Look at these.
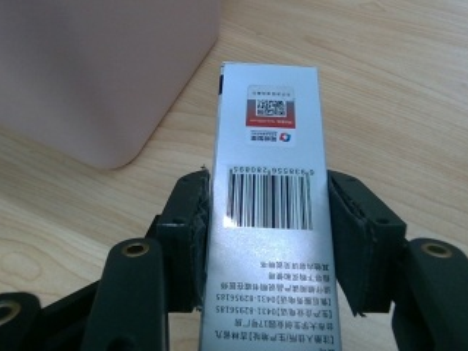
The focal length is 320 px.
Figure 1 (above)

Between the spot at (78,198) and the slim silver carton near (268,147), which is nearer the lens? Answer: The nearer one is the slim silver carton near (268,147).
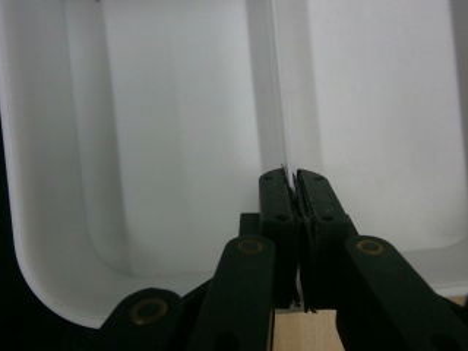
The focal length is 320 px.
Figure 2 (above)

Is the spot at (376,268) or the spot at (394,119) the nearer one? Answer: The spot at (376,268) is closer to the camera.
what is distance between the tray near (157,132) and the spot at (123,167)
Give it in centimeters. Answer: Approximately 2.6 cm.
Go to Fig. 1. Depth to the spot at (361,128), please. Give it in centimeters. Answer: Depth: 20.5 cm.
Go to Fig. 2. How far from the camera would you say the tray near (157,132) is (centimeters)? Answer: The camera is 17.4 cm from the tray near (157,132).
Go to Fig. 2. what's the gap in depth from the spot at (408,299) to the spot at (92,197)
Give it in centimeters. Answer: 12.3 cm.
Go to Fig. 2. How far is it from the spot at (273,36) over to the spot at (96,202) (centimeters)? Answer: Close to 12.8 cm.
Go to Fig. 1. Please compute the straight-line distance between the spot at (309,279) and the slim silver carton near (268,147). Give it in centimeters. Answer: That's roughly 4.0 cm.
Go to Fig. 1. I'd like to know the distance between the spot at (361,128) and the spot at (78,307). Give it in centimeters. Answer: They're about 19.1 cm apart.
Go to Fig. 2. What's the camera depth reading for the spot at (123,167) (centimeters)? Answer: The spot at (123,167) sits about 17.4 cm away.
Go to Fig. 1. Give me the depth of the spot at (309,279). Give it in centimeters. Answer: Its depth is about 8.0 cm.
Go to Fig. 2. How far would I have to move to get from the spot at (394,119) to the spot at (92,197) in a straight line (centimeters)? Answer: Looks like 16.6 cm.
